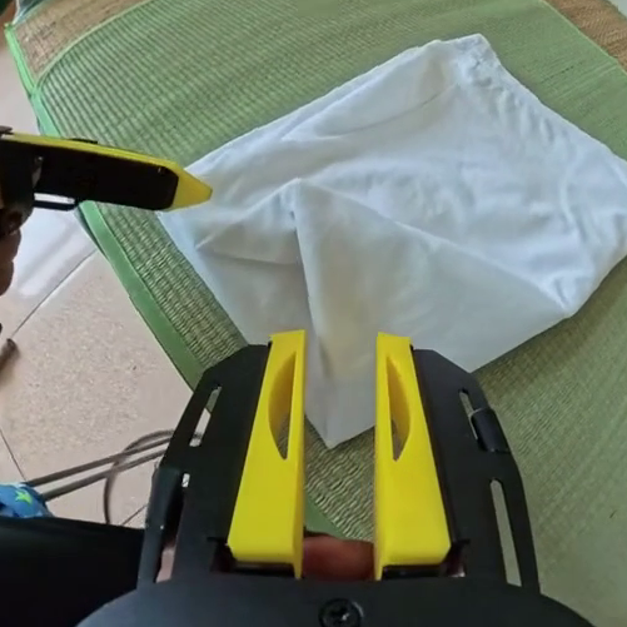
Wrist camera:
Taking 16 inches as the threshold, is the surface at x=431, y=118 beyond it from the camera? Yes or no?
no
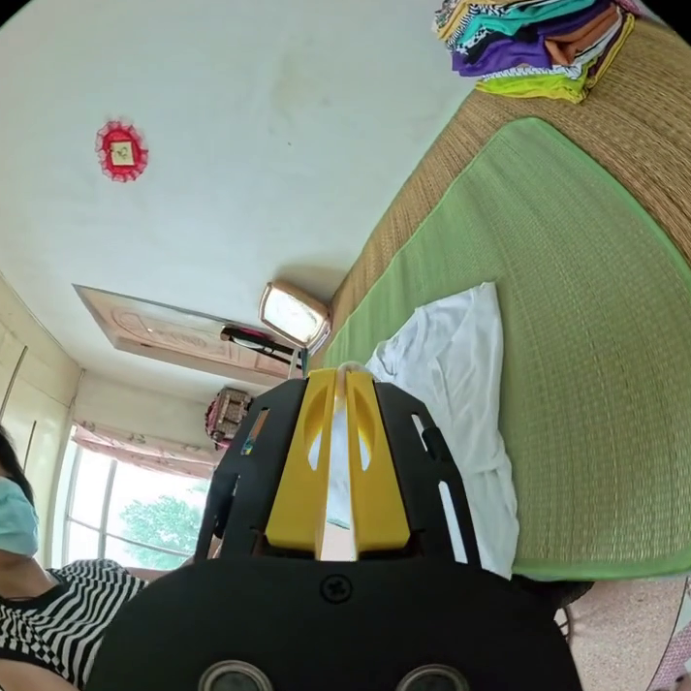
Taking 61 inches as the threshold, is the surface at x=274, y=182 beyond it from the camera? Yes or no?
no
